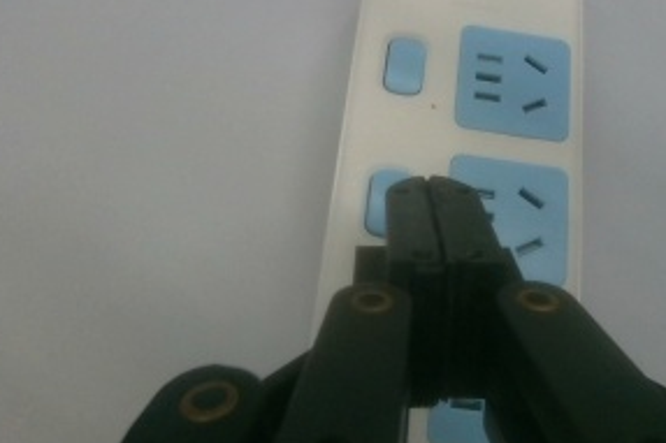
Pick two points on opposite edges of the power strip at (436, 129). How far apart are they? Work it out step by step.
Actual size ≈ 7.1 cm
Edges: (344, 129), (581, 129)
Size in the image = 581 − 344 = 237 px
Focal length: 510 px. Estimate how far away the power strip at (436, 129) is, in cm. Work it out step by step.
Distance = focal length × actual size ÷ size in the image = 510 × 7.1 ÷ 237 = 15.3 cm
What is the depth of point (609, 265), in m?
0.172
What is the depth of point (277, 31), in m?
0.181
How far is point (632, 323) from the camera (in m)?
0.167
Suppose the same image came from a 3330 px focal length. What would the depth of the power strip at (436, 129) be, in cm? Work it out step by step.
Distance = focal length × actual size ÷ size in the image = 3330 × 7.1 ÷ 237 = 99.8 cm
